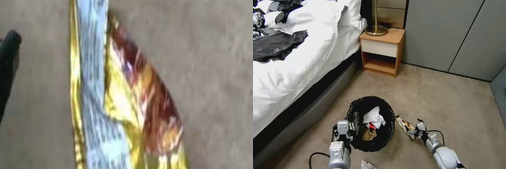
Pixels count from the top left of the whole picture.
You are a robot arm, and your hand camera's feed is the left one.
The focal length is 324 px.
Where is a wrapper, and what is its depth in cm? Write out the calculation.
Position in the image: (127, 130)
Opposite edges: (71, 117), (174, 105)
Apparent span = sqrt((174 - 71)^2 + (117 - 105)^2) = 104 px
True span ≈ 7.1 cm
Distance from the camera = focal length * true span / apparent span = 324 * 7.1 / 104 = 22.1 cm
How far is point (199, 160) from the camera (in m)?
0.228
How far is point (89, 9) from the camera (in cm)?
24.1
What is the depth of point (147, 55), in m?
0.256
